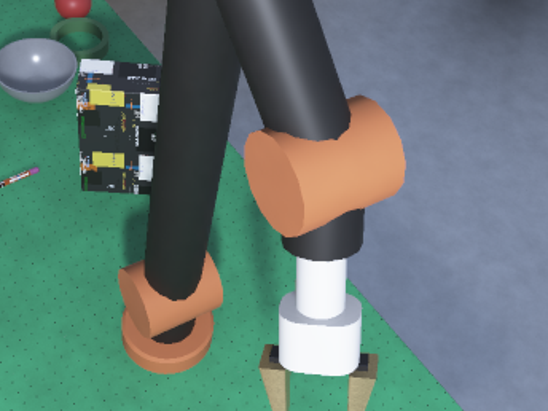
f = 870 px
Prompt: Let me know the depth of the spot at (x=118, y=183). (Unit: cm)
Response: 126.9 cm.

Prompt: From the camera's viewpoint, is the box near (x=117, y=125) closer in than the bowl near (x=34, y=69)? Write 1 for yes and 0 for no.
Response: 1

Prompt: Find the distance between the spot at (x=86, y=123) and the camera. (Unit: cm)
Response: 116.9 cm.

